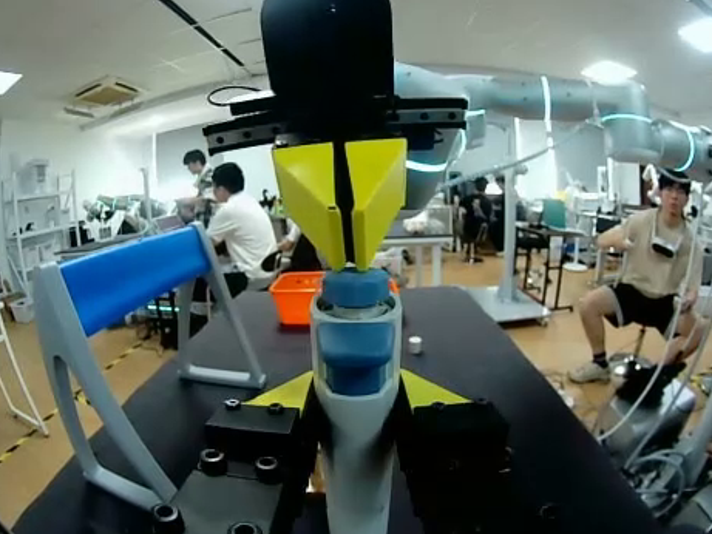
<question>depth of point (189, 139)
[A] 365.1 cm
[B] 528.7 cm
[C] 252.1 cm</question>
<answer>B</answer>
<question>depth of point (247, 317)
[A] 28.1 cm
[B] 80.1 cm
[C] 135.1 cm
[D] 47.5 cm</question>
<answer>B</answer>
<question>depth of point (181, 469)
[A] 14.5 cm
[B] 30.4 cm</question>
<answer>B</answer>
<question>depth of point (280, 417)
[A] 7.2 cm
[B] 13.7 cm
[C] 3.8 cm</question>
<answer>A</answer>
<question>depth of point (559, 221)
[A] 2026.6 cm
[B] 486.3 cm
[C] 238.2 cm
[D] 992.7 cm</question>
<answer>C</answer>
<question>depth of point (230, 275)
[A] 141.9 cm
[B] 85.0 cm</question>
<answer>A</answer>
